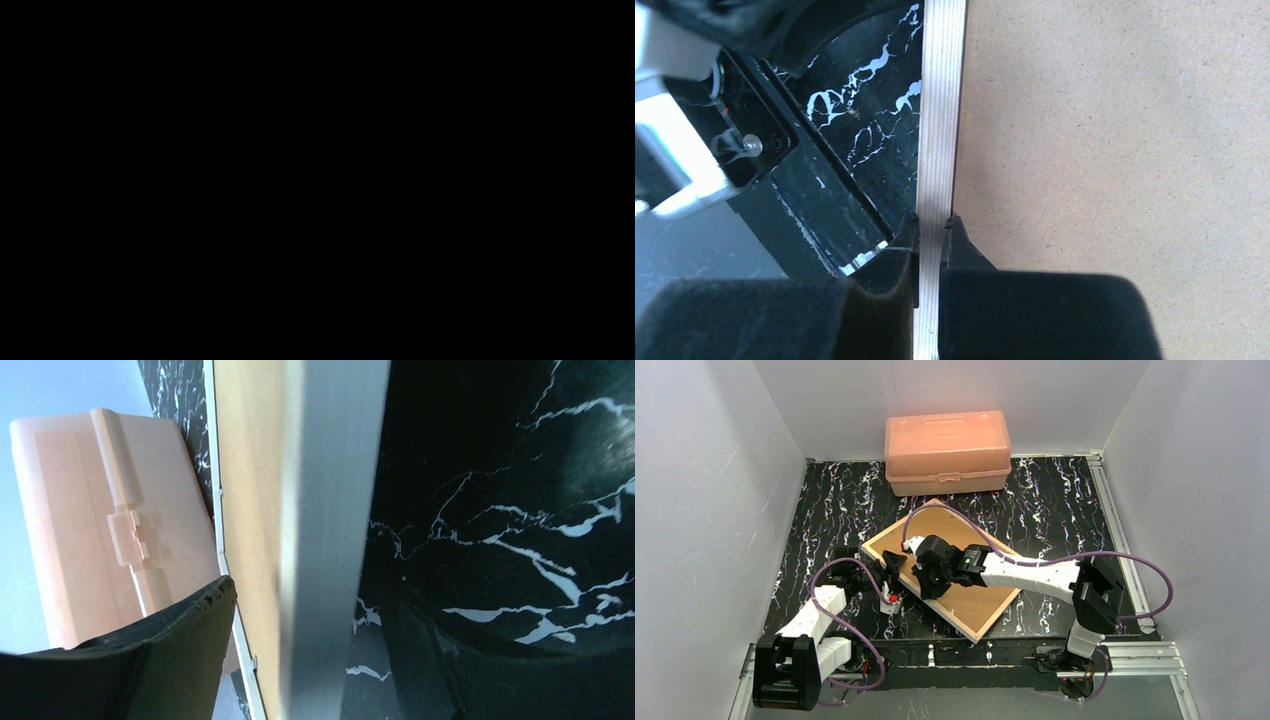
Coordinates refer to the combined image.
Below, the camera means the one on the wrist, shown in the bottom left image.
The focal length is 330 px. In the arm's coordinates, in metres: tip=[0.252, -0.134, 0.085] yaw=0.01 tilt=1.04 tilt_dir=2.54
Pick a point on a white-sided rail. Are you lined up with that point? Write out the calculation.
White-sided rail: pixel (329, 510)
Spot straight below the gripper: (409, 547)
Offset right in the picture ≈ 0.048 m (measured parallel to the ground, though from here the point appears left of the landing spot)
Offset up in the picture ≈ 0.048 m
Picture right, in the arm's axes = (cos(yaw), sin(yaw)) = (cos(0.01), sin(0.01)) = (1.000, 0.010)
Picture up, in the arm's axes = (-sin(yaw), cos(yaw)) = (-0.010, 1.000)
Move = offset right · picture right + offset up · picture up = 0.048 · (1.000, 0.010) + 0.048 · (-0.010, 1.000) = (0.048, 0.048) m
Target = tip + move = (0.252, -0.134) + (0.048, 0.048) = (0.300, -0.086) m
Length of the move = √(0.048² + 0.048²) = 0.068 m
Lined up (within 0.02 m)? 0.068 ≥ 0.02, so no
